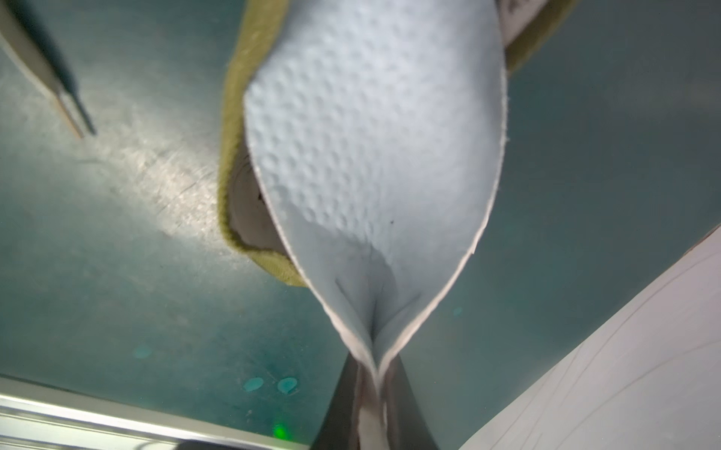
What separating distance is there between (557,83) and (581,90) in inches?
1.01

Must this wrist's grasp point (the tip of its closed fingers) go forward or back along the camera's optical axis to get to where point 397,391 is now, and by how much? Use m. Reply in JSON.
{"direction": "back", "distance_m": 0.022}

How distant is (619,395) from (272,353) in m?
0.446

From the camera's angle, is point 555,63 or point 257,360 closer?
point 555,63

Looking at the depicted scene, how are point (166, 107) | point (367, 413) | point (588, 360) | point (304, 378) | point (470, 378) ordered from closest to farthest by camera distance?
point (367, 413)
point (166, 107)
point (304, 378)
point (470, 378)
point (588, 360)

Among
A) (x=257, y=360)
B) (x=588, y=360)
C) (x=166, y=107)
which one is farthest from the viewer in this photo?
(x=588, y=360)

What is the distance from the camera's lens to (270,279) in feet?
0.616

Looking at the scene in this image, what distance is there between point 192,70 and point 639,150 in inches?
14.14

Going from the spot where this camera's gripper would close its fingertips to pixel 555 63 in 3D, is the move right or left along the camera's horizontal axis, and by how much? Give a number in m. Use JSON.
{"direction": "right", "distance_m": 0.136}

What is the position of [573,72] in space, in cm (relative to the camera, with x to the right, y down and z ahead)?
(15.5, -10.2, 18.6)

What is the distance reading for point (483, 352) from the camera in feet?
0.990

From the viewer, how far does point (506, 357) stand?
0.322 metres

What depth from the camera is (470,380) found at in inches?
12.66

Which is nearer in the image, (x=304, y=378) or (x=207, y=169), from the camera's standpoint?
(x=207, y=169)

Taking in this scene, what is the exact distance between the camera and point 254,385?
229 mm

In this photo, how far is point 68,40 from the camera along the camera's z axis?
0.114 metres

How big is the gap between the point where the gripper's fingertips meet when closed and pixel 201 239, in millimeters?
132

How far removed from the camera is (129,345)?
0.182 metres

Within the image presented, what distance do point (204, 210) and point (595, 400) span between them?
0.512 m

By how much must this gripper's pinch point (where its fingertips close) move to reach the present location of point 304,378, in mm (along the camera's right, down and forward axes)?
(-57, 89, 146)

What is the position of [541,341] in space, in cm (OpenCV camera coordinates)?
(23.2, 14.5, 32.9)

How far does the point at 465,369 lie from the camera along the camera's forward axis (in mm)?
308

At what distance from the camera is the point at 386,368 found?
0.076 meters

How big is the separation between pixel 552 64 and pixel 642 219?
0.737ft

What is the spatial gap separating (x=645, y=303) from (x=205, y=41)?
57.2cm

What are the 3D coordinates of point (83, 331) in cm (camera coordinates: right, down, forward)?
(-18.7, 6.9, 16.9)
